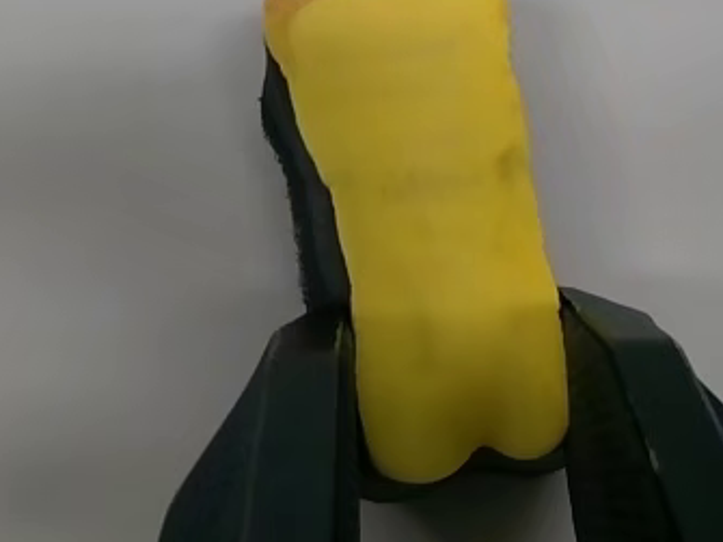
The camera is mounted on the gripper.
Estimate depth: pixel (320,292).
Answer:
Looks like 10.1 centimeters.
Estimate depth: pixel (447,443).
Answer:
Looks like 8.9 centimeters.
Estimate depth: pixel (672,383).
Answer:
Looks like 7.3 centimeters.
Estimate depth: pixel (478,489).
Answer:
Looks like 10.4 centimeters.
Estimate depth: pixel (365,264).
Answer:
Looks like 9.1 centimeters.
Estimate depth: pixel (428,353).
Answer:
Looks like 8.8 centimeters.
